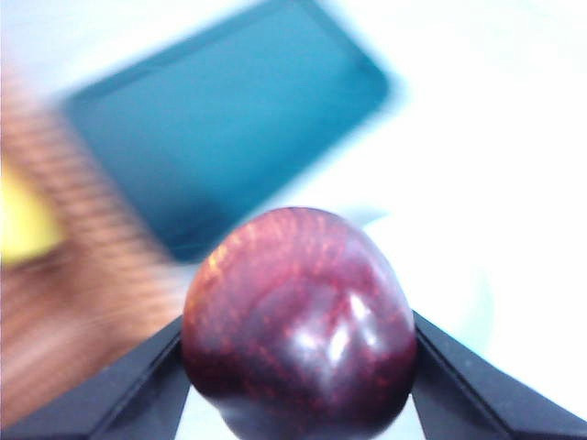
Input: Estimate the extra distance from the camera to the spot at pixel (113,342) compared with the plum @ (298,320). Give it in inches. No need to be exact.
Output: Approximately 7in.
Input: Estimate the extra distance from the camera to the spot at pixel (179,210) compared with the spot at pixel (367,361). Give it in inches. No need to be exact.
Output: Approximately 9in.
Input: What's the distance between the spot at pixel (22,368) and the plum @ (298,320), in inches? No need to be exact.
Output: Approximately 10in.
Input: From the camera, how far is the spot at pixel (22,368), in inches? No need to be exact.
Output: Approximately 10in.
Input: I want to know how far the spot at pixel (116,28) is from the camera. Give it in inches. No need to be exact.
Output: Approximately 14in.
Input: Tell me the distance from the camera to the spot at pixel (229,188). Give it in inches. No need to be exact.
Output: Approximately 13in.
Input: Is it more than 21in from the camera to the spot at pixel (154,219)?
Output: No.
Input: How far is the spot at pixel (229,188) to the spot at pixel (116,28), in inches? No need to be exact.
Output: Approximately 7in.
